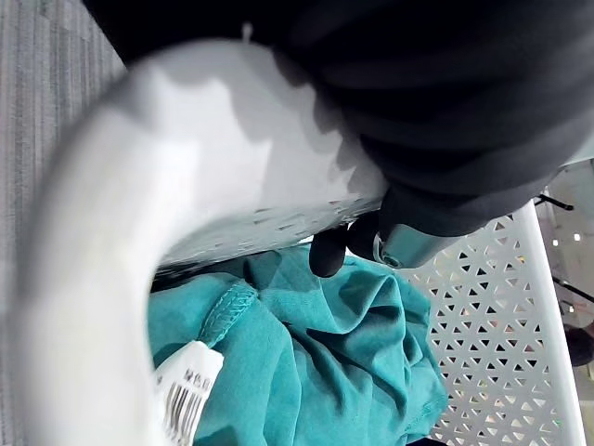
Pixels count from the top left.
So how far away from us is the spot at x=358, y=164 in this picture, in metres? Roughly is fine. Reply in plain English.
In this image, the depth of the spot at x=358, y=164 is roughly 0.07 metres.
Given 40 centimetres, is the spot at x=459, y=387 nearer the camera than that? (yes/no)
yes
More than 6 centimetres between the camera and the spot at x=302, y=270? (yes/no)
yes
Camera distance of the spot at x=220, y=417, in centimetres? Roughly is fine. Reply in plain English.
The spot at x=220, y=417 has a depth from the camera of 9 centimetres.
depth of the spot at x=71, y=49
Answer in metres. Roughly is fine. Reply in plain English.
The spot at x=71, y=49 sits 0.68 metres from the camera.
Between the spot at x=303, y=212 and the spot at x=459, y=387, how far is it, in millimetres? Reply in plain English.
The estimated distance from the spot at x=303, y=212 to the spot at x=459, y=387 is 214 millimetres.
